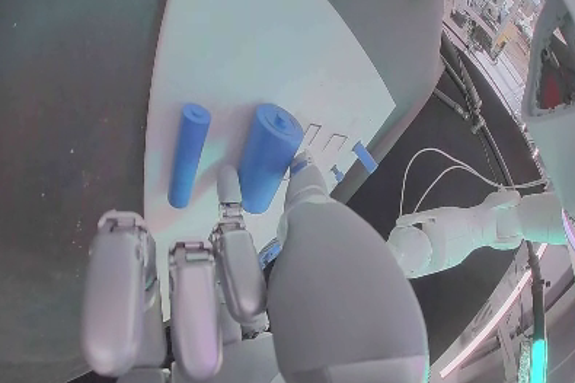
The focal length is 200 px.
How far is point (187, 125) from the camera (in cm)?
8.1
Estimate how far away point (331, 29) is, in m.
0.104
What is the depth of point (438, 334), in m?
0.790
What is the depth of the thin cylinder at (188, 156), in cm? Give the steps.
True size ≈ 5.1 cm
Edge pixels: (179, 209), (197, 105)
Apparent size = √((197 - 179)² + (209 - 105)²) = 106 px
Depth = focal length · true size / apparent size = 200 · 5.1 / 106 = 9.6 cm
